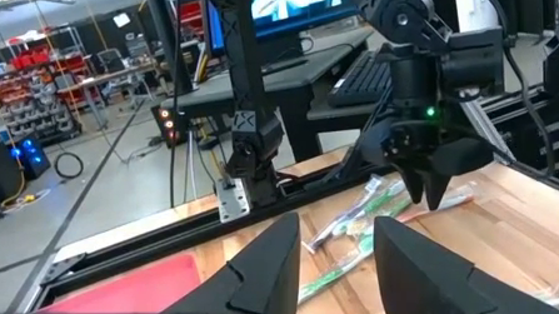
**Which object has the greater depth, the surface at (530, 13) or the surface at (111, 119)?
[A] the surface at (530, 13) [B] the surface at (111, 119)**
[B] the surface at (111, 119)

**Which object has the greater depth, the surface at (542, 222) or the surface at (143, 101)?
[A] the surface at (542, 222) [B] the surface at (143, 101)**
[B] the surface at (143, 101)

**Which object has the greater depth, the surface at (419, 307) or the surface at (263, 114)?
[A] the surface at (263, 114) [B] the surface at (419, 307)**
[A] the surface at (263, 114)

